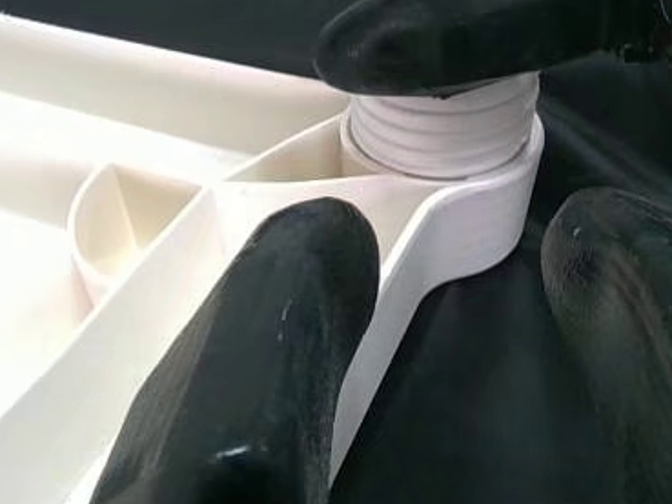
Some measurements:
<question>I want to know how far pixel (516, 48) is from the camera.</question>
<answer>14.5cm.</answer>
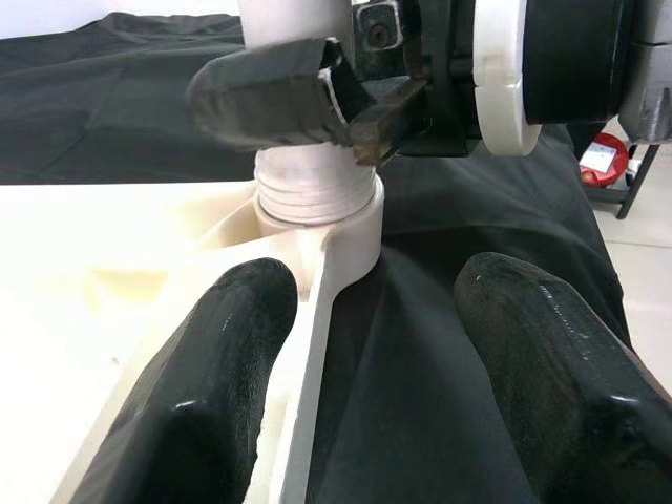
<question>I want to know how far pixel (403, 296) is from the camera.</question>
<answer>18.2cm.</answer>
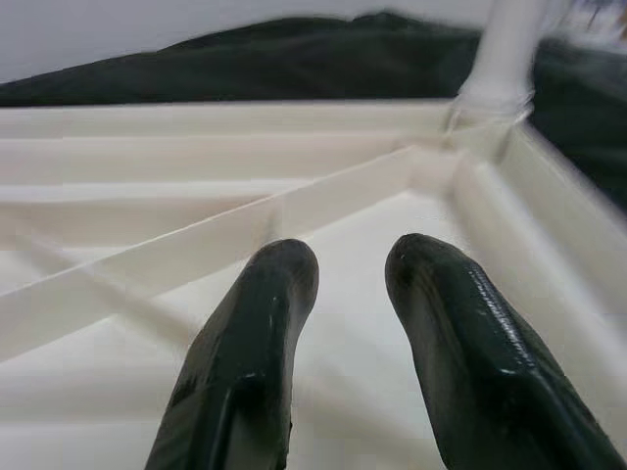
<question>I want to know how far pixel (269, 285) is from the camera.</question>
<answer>7.0cm.</answer>
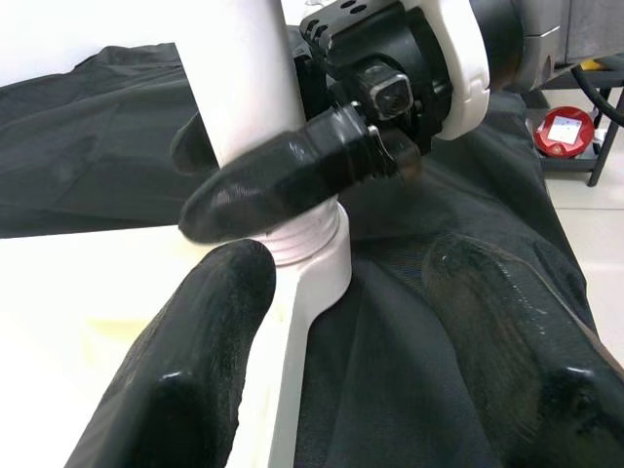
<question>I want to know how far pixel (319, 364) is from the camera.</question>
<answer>17.3cm.</answer>
